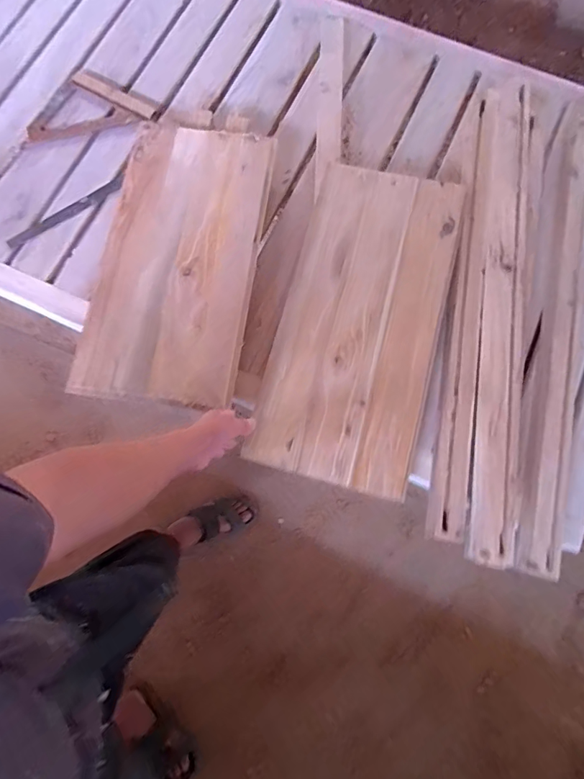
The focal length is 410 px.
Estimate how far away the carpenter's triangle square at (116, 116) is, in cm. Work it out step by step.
Edges: (26, 129), (159, 104)
Actual span: about 31.3 cm
Apparent span = sqrt((159 - 26)^2 + (129 - 104)^2) = 135 px
Depth = focal length * actual span / apparent span = 410 * 31.3 / 135 = 95.1 cm
